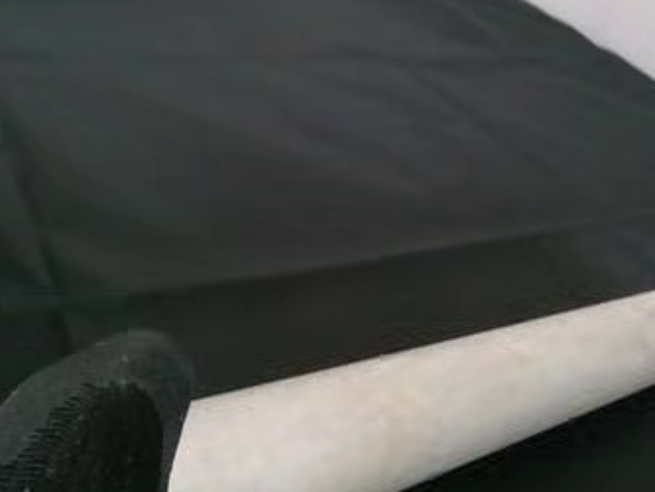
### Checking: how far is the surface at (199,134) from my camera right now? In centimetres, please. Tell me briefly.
Relative to the camera, the surface at (199,134) sits at a depth of 41.6 centimetres.

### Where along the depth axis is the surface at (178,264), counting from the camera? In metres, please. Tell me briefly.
The distance from the camera to the surface at (178,264) is 0.318 metres.

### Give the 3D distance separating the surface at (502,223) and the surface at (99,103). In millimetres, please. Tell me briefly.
From the surface at (502,223) to the surface at (99,103) it is 216 millimetres.

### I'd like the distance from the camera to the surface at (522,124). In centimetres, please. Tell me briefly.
Along the camera's viewing axis, the surface at (522,124) is 51.2 centimetres out.

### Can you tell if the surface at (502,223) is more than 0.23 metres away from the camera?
Yes

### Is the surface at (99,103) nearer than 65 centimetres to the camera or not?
Yes

